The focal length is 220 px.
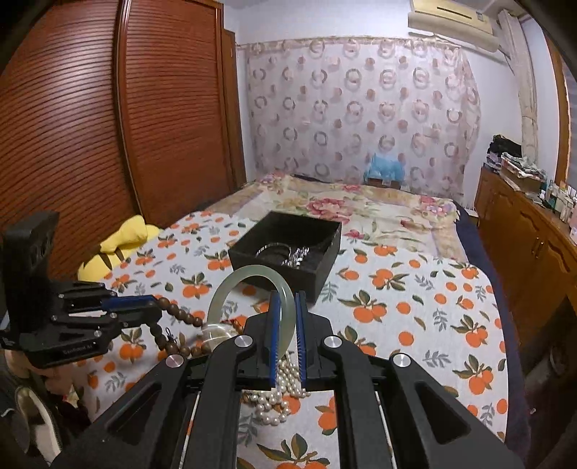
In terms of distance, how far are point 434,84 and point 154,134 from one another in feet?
7.05

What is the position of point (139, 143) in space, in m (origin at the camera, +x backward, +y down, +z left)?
(-0.758, -0.447, 0.664)

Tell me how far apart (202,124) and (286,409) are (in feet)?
4.42

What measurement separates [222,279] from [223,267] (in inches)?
1.23

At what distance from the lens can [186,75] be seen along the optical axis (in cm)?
85.2

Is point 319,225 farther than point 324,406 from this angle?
Yes

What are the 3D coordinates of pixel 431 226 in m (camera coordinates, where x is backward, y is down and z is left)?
(-0.978, -0.087, -0.749)

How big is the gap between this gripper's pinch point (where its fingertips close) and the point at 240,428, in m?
0.15

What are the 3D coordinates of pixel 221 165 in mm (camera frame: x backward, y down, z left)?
(-1347, -513, 430)

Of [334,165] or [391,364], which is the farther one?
[334,165]

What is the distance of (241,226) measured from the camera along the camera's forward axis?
1.529 feet

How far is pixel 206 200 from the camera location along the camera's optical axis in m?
1.28

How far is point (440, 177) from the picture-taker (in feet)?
5.38

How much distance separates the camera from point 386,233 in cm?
94.1

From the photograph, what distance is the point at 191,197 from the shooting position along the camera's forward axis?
1158 millimetres

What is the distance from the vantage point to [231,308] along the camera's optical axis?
28.5 centimetres

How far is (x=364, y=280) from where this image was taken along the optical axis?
312 mm

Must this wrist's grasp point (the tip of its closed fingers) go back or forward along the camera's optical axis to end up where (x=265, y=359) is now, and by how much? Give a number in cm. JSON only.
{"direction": "back", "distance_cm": 5.5}

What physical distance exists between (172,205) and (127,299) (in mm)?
1007

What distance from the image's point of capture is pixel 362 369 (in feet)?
0.21

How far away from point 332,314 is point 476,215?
85.40 inches

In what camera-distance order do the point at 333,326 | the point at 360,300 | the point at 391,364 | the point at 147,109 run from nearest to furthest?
the point at 391,364, the point at 333,326, the point at 360,300, the point at 147,109

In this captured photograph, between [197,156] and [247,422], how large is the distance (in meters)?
1.28

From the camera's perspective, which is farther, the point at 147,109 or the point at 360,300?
the point at 147,109

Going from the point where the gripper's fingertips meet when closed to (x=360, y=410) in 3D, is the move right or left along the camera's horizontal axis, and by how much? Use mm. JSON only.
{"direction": "right", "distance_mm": 19}

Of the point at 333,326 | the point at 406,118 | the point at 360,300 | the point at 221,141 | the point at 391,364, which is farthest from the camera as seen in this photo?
the point at 406,118

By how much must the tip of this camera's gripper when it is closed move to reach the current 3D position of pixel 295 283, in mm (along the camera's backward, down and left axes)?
(-145, 13, -8)
